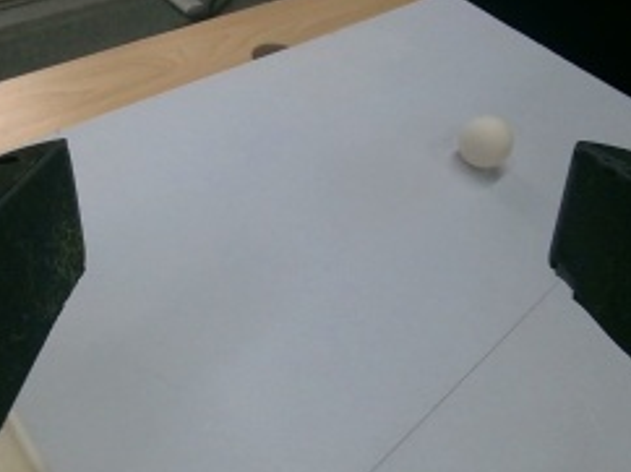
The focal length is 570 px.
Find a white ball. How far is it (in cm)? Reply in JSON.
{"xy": [486, 134], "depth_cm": 41.9}
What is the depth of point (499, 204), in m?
0.421
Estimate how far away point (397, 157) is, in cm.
43.6
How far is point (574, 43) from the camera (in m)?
1.208
